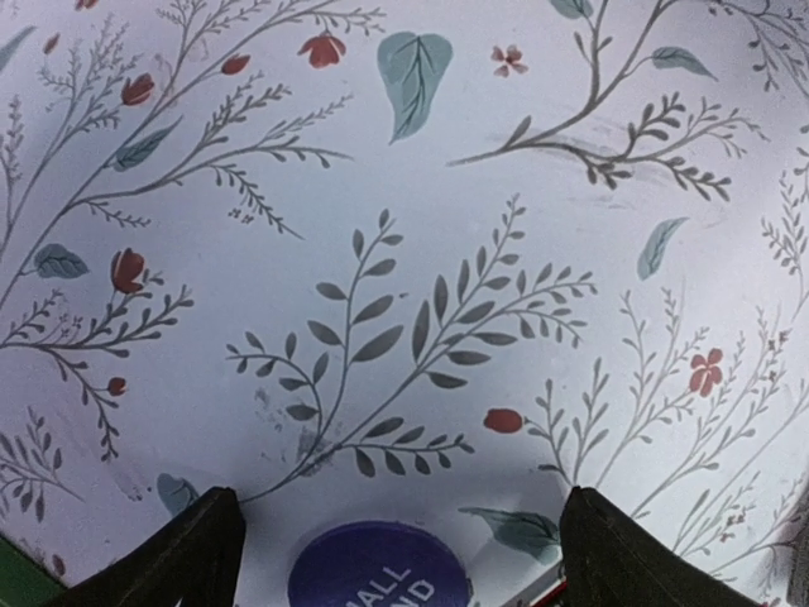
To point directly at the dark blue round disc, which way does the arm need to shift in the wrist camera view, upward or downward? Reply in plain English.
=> In the gripper's camera frame, the direction toward the dark blue round disc is down.
